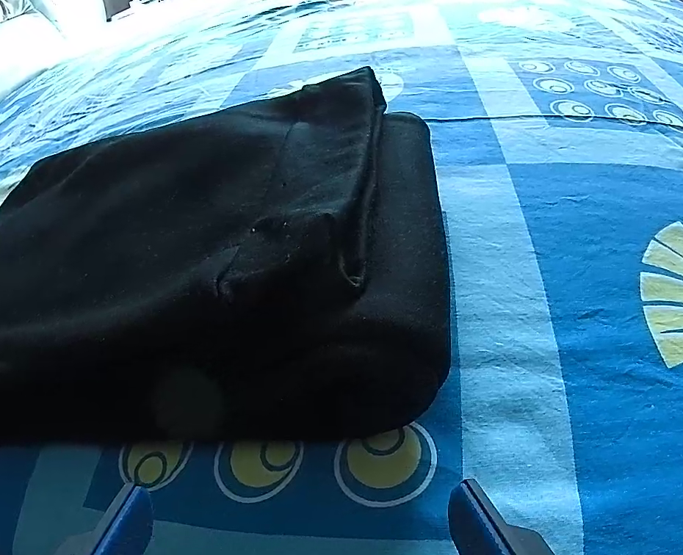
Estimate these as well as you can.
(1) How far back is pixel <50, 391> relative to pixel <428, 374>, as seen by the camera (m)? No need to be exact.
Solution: 0.02 m
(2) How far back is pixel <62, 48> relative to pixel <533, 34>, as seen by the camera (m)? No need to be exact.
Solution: 0.76 m
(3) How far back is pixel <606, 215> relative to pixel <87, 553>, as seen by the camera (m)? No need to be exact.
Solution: 0.13 m
